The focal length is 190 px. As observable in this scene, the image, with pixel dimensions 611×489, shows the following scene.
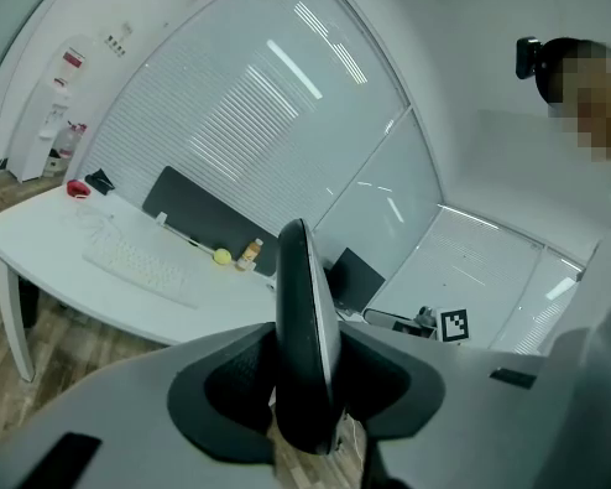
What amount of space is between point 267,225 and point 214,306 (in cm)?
48.3

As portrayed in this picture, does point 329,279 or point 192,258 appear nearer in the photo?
point 192,258

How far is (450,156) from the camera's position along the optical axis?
4.433ft

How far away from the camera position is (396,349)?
7.2cm

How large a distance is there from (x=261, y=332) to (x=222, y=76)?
867 millimetres

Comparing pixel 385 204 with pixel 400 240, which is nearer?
pixel 385 204

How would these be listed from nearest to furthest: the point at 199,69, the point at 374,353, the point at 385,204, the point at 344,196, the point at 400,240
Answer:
1. the point at 374,353
2. the point at 199,69
3. the point at 344,196
4. the point at 385,204
5. the point at 400,240

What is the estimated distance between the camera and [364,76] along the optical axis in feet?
2.549

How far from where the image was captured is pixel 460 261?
4.546 feet

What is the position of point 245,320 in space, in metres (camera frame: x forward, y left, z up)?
(0.605, 0.204, -0.260)

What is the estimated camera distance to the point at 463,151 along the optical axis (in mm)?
1378

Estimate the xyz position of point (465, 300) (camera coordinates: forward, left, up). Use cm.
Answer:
(124.2, -131.5, -48.0)

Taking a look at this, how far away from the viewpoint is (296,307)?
0.097m

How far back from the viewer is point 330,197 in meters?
1.033

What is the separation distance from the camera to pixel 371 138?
3.239 ft

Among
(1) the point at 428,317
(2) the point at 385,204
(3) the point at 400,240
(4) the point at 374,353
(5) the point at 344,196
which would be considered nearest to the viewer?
(4) the point at 374,353

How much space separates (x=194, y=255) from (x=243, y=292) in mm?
246

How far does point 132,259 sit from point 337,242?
1.039 m

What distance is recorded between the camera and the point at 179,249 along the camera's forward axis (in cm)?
63.6

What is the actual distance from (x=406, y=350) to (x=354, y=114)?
1116 mm

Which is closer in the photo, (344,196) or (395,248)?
(344,196)

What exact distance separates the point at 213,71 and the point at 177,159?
371mm

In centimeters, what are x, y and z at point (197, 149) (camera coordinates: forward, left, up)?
(61.8, 42.5, 36.8)
